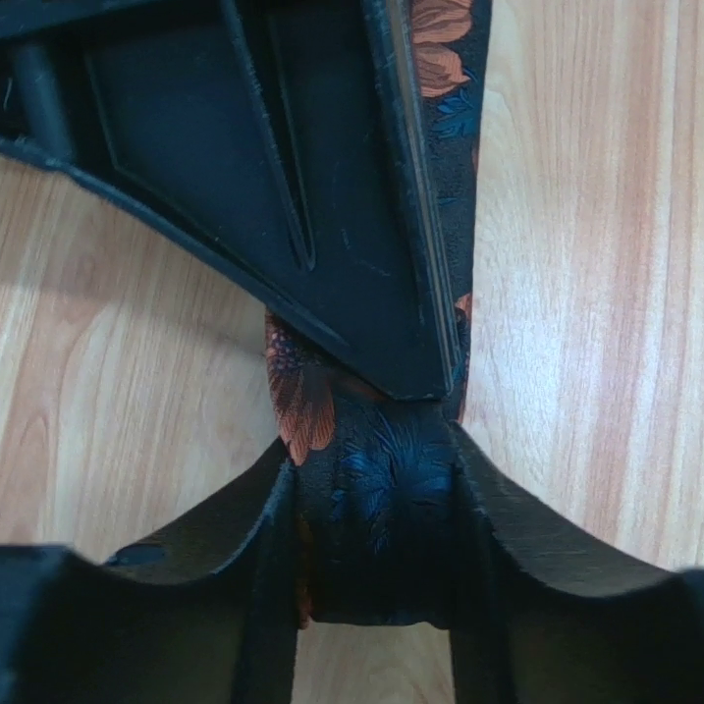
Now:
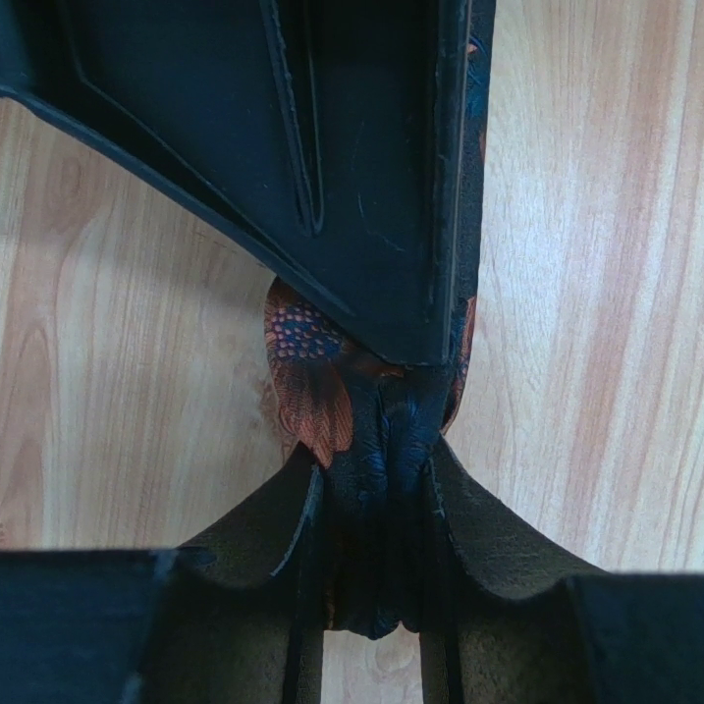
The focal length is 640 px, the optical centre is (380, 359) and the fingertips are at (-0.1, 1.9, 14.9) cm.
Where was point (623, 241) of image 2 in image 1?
[620, 330]
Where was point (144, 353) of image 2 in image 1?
[143, 441]
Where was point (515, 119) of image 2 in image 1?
[509, 216]
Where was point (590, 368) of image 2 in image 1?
[594, 458]
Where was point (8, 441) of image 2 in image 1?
out of view
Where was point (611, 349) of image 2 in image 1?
[614, 438]
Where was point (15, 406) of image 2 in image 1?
[10, 495]
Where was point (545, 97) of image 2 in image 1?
[536, 197]
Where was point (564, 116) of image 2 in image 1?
[555, 214]
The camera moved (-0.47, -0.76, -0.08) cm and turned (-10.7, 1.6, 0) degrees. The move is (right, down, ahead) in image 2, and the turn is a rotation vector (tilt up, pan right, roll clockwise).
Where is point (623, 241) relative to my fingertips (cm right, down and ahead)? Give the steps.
Match in image 1: (620, 330)
Lens distortion: small
Corrected for the turn = (620, 330) rotated by (10.7, -1.6, 0) degrees = (606, 209)
Parallax in y = 209 − 241 = -32 px
Pixels from centre = 209 − 359 = -150 px
Depth = (focal length × move down − pixels from centre × move ahead) ÷ parallax = (640 × (-0.76) − (-150) × (-0.08)) ÷ (-32) = (-486.4 − 12) ÷ (-32) = -498.4 ÷ (-32) = 15.6 cm
Right of the camera = (x − centre x) × depth ÷ focal length = (623 − 380) × 15.6 ÷ 640 = 5.9 cm
Down from the camera = (y − centre y) × depth ÷ focal length = (241 − 359) × 15.6 ÷ 640 = -2.9 cm
From the fingertips = (right, down, depth) − fingertips = (5.9, -2.9, 15.6) − (-0.1, 1.9, 14.9) = (6.0, -4.8, 0.7) cm
Between the fingers? no
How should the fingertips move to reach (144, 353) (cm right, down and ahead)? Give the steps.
Match in image 1: (143, 441)
Lens distortion: small
Corrected for the turn = (143, 441) rotated by (10.7, -1.6, 0) degrees = (124, 321)
Parallax in y = 321 − 353 = -32 px
Pixels from centre = 321 − 359 = -38 px
Depth = (focal length × move down − pixels from centre × move ahead) ÷ parallax = (640 × (-0.76) − (-38) × (-0.08)) ÷ (-32) = (-486.4 − 3.04) ÷ (-32) = -489.44 ÷ (-32) = 15.3 cm
Right of the camera = (x − centre x) × depth ÷ focal length = (144 − 380) × 15.3 ÷ 640 = -5.6 cm
Down from the camera = (y − centre y) × depth ÷ focal length = (353 − 359) × 15.3 ÷ 640 = -0.1 cm
From the fingertips = (right, down, depth) − fingertips = (-5.6, -0.1, 15.3) − (-0.1, 1.9, 14.9) = (-5.5, -2.0, 0.4) cm
Between the fingers? no
